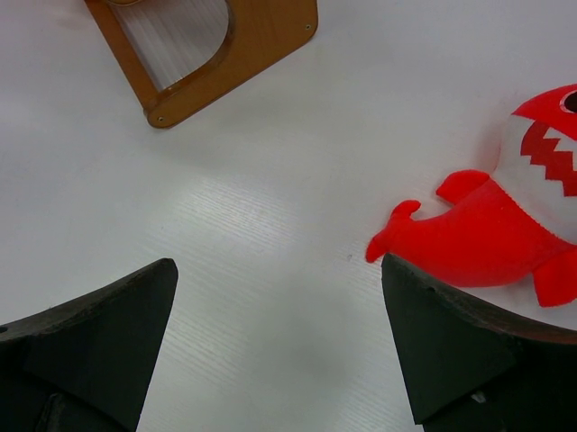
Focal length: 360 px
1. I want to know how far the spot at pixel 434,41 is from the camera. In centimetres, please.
The depth is 34.1 centimetres.
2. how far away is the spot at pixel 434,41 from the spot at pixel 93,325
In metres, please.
0.373 metres
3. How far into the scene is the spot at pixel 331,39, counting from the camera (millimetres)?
About 356 millimetres from the camera.
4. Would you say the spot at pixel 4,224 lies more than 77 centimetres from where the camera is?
No.
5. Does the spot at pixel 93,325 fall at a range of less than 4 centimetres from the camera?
No.
